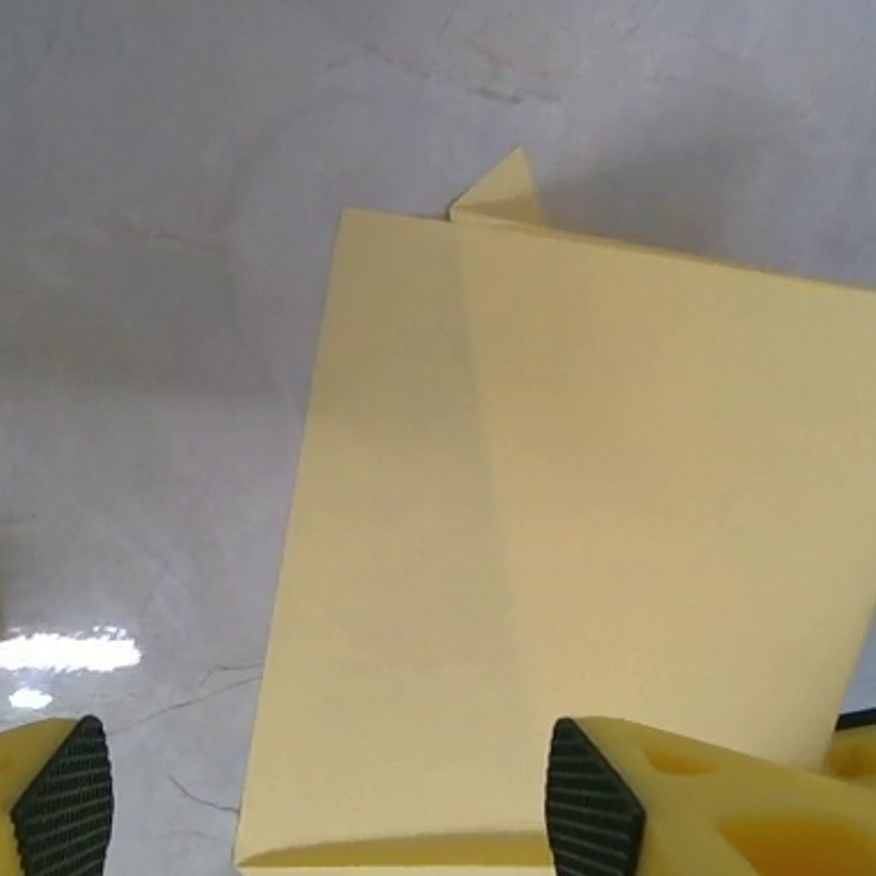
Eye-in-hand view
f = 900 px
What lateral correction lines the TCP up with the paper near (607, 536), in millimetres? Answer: right by 43
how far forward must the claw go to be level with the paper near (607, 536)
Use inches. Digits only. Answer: 1.8
